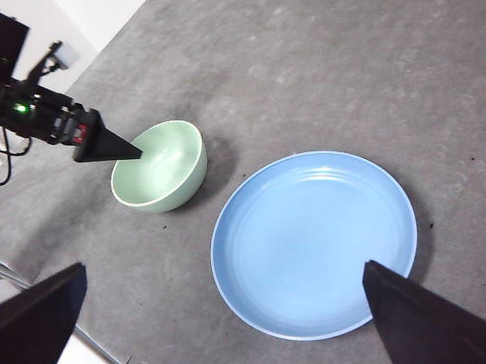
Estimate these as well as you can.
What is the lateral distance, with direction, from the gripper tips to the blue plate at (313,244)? Right by 89mm
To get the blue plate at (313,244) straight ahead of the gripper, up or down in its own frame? Down
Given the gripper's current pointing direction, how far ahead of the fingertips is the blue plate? 226mm
